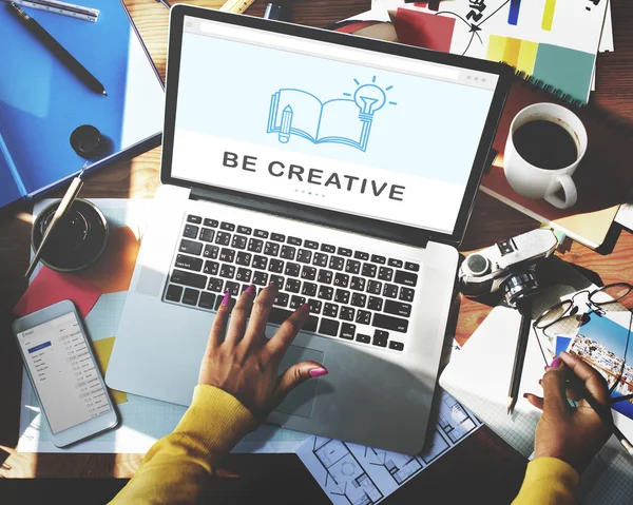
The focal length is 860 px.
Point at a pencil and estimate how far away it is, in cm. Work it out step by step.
Position in the image: (519, 353)
Edge pixels: (511, 412), (528, 299)
Span in the image = sqrt((528 - 511)**2 + (412 - 299)**2) = 114 px
Actual span ~ 12.4 cm
Depth = focal length * actual span / span in the image = 860 * 12.4 / 114 = 93.5 cm
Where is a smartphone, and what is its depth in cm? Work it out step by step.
Position in the image: (64, 373)
Edge pixels: (41, 310), (88, 436)
Span in the image = sqrt((88 - 41)**2 + (436 - 310)**2) = 134 px
Actual span ~ 15.1 cm
Depth = focal length * actual span / span in the image = 860 * 15.1 / 134 = 96.9 cm
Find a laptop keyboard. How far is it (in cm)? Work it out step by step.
Position in the image: (298, 279)
Edge pixels: (175, 252), (411, 305)
Span in the image = sqrt((411 - 175)**2 + (305 - 252)**2) = 242 px
Actual span ~ 26.7 cm
Depth = focal length * actual span / span in the image = 860 * 26.7 / 242 = 94.9 cm
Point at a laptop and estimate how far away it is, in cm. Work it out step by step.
Position in the image: (311, 214)
Edge pixels: (289, 426), (327, 31)
Span in the image = sqrt((327 - 289)**2 + (426 - 31)**2) = 397 px
Actual span ~ 43.2 cm
Depth = focal length * actual span / span in the image = 860 * 43.2 / 397 = 93.6 cm
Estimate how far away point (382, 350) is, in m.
0.939
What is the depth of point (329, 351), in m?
0.943
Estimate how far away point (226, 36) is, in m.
0.884
